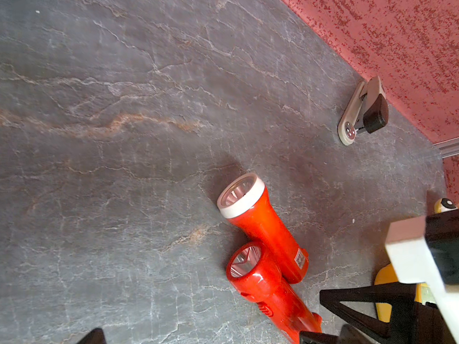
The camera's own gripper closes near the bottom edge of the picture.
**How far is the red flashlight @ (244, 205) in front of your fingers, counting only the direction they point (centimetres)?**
11.5

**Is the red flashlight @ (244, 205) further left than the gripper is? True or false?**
false

